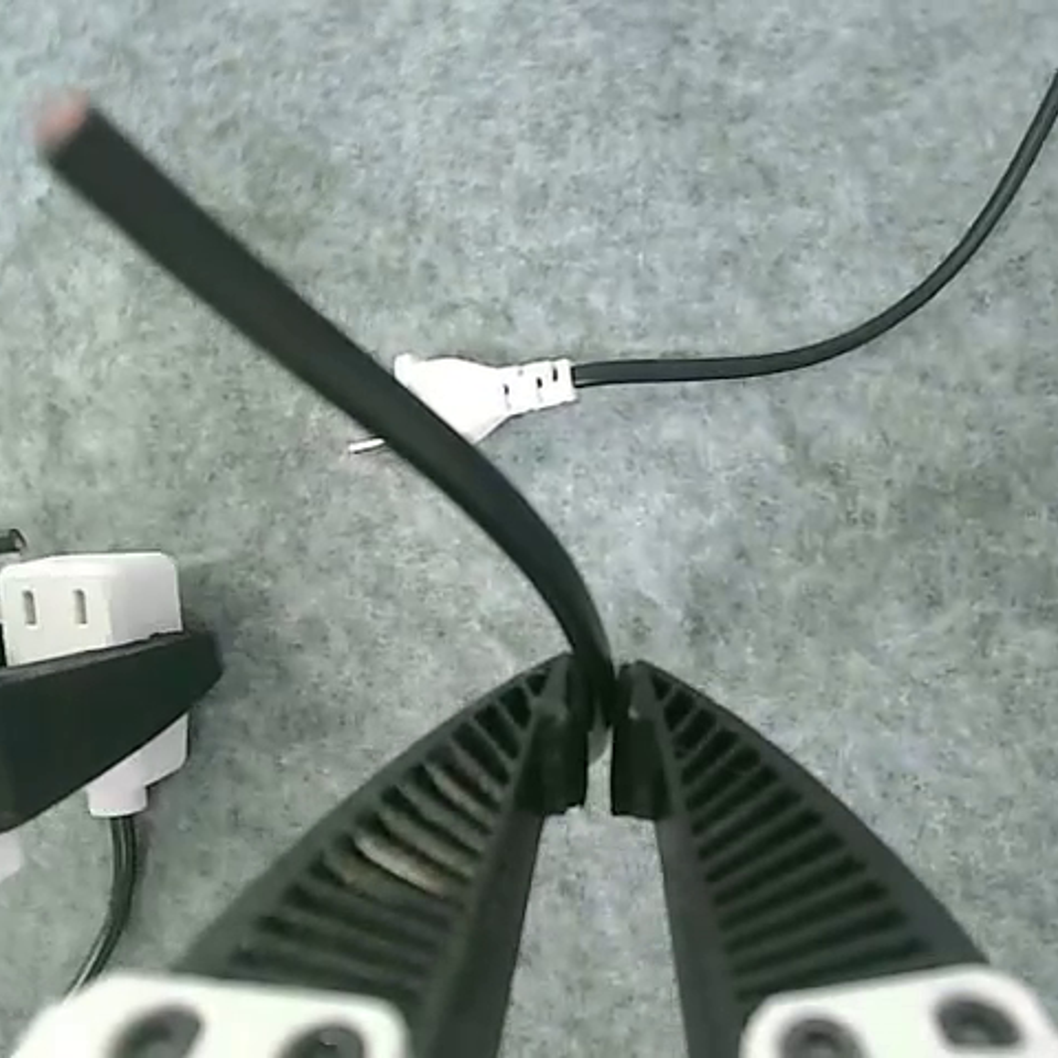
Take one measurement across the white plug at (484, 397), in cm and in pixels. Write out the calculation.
True size ≈ 1.6 cm
Edges: (483, 437), (485, 367)
Apparent size = sqrt((485 - 483)^2 + (437 - 367)^2) = 70 px
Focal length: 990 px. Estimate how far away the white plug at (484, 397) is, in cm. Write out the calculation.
Distance from the camera = focal length * true size / apparent size = 990 * 1.6 / 70 = 22.6 cm
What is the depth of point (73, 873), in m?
0.224
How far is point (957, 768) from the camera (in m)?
0.203
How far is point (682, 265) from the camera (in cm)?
22.4
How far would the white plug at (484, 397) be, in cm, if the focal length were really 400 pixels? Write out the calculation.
Distance from the camera = focal length * true size / apparent size = 400 * 1.6 / 70 = 9.1 cm
